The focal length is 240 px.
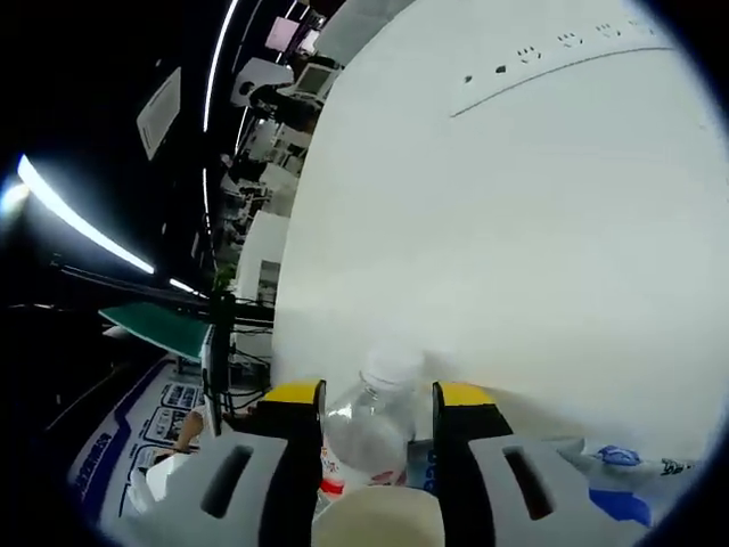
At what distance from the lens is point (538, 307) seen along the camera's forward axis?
93 mm

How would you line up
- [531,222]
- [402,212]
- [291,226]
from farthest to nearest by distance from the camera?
[291,226], [402,212], [531,222]

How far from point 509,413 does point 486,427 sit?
38mm

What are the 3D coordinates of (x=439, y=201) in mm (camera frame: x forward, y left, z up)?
(159, -45, 54)

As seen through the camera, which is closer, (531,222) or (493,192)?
(531,222)

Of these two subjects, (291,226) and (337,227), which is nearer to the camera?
(337,227)

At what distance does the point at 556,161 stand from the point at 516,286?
0.238ft

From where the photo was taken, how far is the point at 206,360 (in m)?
0.325

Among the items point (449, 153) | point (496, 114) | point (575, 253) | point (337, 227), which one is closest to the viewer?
point (575, 253)

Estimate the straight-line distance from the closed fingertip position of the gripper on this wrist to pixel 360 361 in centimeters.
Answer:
8.1

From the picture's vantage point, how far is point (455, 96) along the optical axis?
15.7cm

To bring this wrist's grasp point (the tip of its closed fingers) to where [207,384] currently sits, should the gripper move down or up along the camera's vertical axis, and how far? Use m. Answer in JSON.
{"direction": "down", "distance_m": 0.129}

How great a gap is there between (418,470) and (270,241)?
189.1cm

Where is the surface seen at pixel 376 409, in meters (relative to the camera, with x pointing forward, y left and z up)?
(0.114, -0.001, -0.070)

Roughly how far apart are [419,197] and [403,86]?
0.612 feet

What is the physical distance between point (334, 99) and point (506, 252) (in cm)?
63.4

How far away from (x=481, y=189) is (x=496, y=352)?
3.75 inches

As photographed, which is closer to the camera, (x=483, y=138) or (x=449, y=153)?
(x=483, y=138)

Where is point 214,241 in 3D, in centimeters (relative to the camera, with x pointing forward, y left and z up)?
(429.4, 345.1, 78.4)

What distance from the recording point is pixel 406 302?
0.170m

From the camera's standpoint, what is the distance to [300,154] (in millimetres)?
3719

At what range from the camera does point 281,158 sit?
3.813 meters

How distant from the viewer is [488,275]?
0.120 metres

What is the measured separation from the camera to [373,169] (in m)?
0.248

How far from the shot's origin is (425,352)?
146 mm

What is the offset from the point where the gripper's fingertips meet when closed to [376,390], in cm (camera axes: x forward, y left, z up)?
(-2.2, 1.1, 0.1)

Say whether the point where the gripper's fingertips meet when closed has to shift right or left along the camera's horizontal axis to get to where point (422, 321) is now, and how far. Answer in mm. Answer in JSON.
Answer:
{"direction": "right", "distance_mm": 19}
